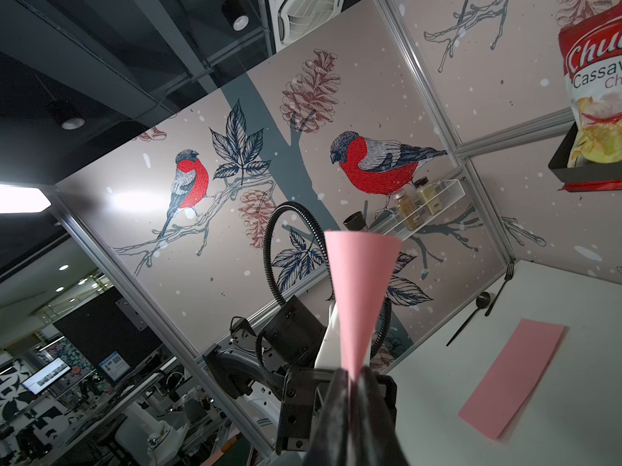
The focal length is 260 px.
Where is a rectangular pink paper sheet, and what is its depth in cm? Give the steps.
Pixel: (502, 392)
Endpoints: (476, 429), (548, 323)
Size in the image = sqrt((548 - 476)^2 + (429 - 323)^2) = 128 px
True size ≈ 29.9 cm
Depth = focal length * true size / size in the image = 260 * 29.9 / 128 = 60.7 cm
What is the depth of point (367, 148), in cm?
83.5
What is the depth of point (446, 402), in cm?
63.4
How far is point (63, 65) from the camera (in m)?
2.037
